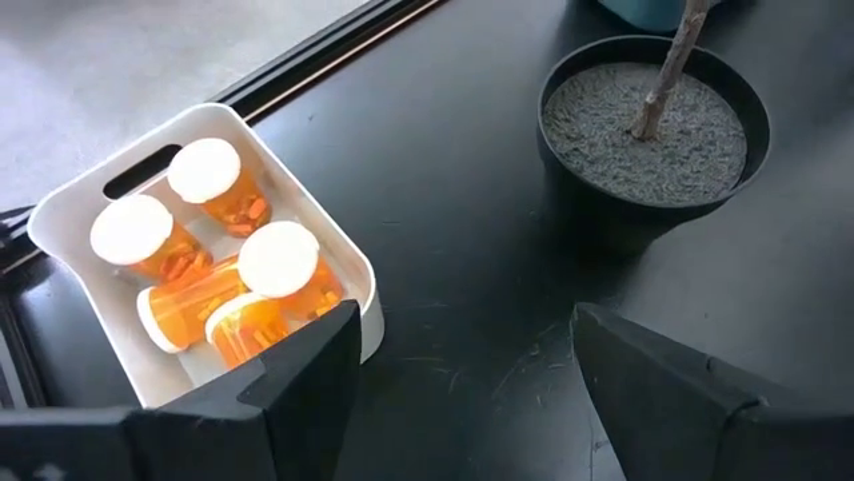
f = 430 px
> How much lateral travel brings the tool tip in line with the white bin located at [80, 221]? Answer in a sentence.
Relative to the jaws, the side-to-side position of the white bin located at [80, 221] is 24.2 cm to the left.
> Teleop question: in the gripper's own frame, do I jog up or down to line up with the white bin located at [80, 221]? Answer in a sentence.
For pointing at the white bin located at [80, 221], the required vertical shift in the gripper frame is down.
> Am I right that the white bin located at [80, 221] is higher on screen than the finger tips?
Yes.
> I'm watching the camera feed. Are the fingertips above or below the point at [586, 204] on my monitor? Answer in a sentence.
In the photo, the fingertips are below the point at [586, 204].
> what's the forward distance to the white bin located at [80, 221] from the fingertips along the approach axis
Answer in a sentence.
The remaining forward travel before the fingers are even with the white bin located at [80, 221] is 17.4 cm.
